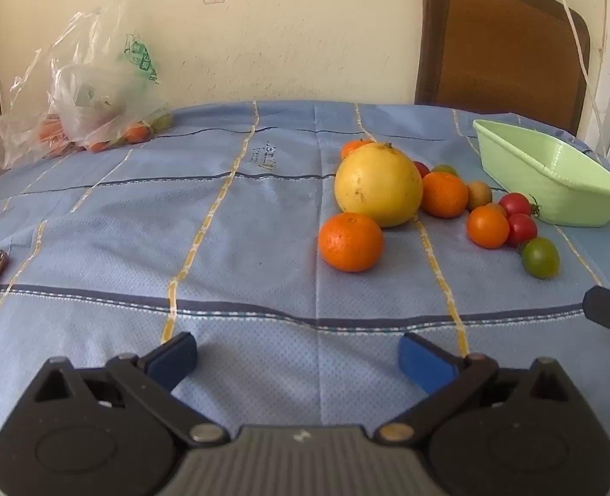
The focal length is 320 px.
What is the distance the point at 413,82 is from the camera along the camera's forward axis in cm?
46.0

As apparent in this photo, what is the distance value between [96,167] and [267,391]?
14.25 inches

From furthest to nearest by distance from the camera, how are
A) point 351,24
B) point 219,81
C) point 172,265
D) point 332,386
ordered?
point 219,81 → point 351,24 → point 172,265 → point 332,386

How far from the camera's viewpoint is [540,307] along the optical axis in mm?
166

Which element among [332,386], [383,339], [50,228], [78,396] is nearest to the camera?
[78,396]

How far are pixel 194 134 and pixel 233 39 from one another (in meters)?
0.176

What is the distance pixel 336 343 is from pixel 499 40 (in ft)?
1.791

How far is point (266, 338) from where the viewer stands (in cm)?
15.1

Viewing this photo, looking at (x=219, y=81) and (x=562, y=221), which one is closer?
(x=562, y=221)

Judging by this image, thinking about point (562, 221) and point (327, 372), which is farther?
point (562, 221)

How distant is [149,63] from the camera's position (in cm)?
41.9

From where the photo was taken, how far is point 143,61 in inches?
16.05

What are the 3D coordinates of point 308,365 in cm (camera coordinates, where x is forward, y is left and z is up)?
(14.1, -0.1, -5.4)

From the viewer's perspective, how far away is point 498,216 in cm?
20.1

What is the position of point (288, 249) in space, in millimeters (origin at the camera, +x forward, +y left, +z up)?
(208, 11, -1)

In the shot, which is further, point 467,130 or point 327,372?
point 467,130

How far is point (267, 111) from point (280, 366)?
425 millimetres

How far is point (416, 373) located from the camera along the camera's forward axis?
0.119 m

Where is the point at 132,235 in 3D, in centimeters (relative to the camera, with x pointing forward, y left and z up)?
(21.9, 13.1, 1.1)

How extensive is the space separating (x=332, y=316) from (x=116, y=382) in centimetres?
11.4

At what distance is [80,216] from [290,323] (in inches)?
8.55

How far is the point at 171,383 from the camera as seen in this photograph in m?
0.109

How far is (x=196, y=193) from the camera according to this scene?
0.870ft
